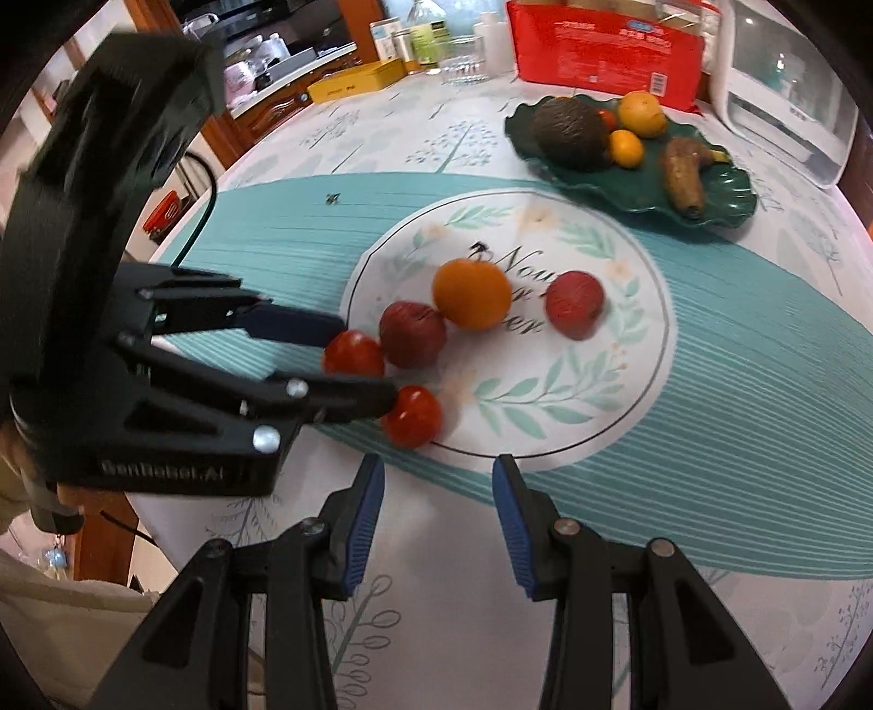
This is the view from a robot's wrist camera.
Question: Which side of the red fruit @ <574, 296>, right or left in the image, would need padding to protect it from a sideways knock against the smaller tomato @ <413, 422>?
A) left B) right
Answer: A) left

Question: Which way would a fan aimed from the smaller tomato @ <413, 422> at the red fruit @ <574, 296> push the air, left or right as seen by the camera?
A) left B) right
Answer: B) right

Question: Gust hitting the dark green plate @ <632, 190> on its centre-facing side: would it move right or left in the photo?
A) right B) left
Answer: A) right

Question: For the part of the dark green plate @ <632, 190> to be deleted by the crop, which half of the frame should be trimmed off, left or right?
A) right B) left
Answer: A) right

